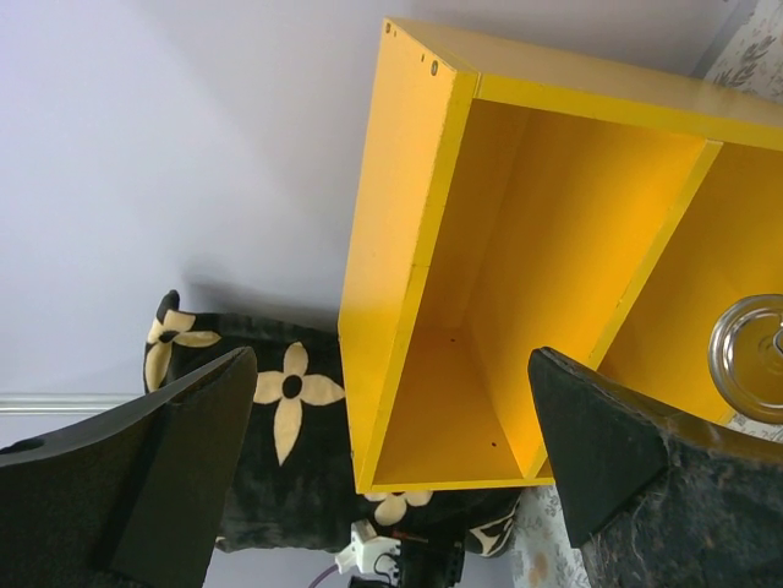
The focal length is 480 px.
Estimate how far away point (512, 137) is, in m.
0.497
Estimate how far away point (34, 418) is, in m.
0.847
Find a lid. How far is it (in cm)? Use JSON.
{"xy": [746, 342], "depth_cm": 33.0}
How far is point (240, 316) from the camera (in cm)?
72.5
